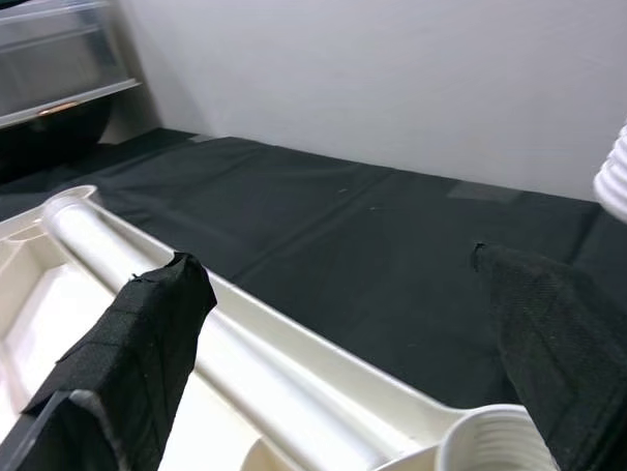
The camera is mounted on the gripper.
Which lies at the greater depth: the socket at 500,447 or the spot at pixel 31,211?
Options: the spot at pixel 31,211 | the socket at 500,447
the spot at pixel 31,211
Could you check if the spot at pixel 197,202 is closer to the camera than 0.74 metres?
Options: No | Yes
Yes
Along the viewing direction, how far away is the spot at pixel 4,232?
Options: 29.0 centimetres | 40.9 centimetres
40.9 centimetres
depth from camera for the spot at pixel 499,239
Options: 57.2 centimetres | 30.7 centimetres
30.7 centimetres
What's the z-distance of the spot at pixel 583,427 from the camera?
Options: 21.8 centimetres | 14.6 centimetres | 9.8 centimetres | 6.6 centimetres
6.6 centimetres
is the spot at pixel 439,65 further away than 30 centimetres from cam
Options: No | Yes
Yes
